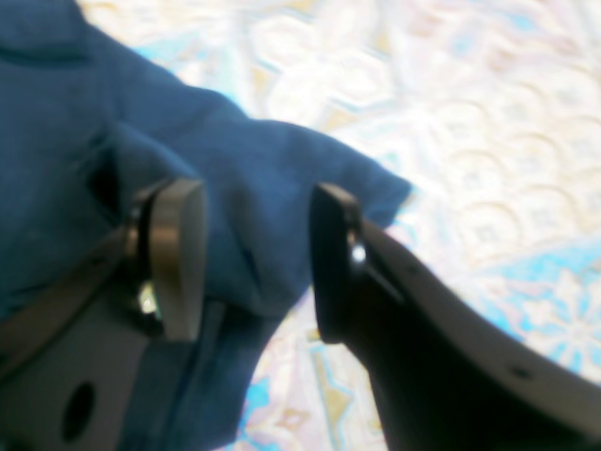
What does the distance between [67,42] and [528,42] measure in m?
0.249

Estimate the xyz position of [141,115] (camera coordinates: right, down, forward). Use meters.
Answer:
(-0.084, -0.058, 0.187)

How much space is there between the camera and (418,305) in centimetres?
7.0

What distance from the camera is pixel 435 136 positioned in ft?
0.700

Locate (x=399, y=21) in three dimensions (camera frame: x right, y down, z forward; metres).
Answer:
(0.054, -0.113, 0.217)

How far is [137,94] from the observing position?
0.192 metres

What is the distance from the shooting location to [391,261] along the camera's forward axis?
0.083 metres

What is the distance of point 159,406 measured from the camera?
182 millimetres

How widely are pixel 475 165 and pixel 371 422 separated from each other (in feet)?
0.481

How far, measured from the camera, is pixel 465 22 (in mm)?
219

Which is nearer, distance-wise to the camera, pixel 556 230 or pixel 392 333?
pixel 392 333

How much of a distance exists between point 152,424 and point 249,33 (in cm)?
22.0

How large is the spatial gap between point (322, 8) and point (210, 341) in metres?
0.195

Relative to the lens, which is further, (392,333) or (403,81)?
(403,81)

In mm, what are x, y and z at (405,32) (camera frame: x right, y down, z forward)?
(57, -107, 217)

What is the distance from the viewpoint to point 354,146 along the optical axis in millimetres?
210

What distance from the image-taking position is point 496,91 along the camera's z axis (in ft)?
0.711

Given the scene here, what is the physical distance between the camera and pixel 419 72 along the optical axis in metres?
0.216

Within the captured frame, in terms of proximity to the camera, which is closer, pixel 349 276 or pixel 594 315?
pixel 349 276

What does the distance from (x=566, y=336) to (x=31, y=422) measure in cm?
23.8

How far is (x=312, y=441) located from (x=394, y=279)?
15.7cm
